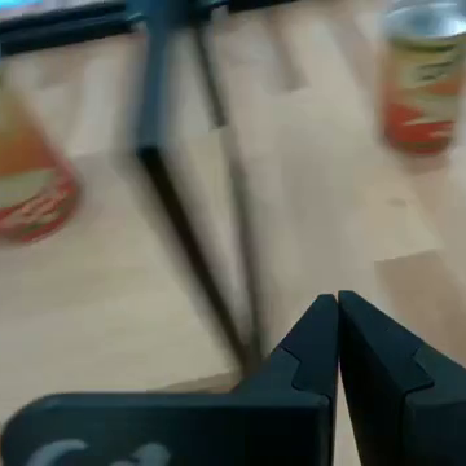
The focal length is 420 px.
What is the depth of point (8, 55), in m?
0.549
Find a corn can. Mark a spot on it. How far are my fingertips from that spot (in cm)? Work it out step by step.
Where the fingertips would meet: pixel (334, 311), depth ≈ 11.0 cm
Corn can: pixel (430, 31), depth ≈ 27.9 cm
Forward = object depth − fingertip depth = 27.9 − 11.0 = 16.9 cm
Right of the fingertips ≈ 8.0 cm
Down from the fingertips ≈ -15.7 cm
Total distance = √(forward² + right² + down²) = √(16.9² + 8.0² + (-15.7)²) = 24.4 cm
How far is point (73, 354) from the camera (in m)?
0.215
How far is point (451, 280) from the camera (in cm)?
27.4
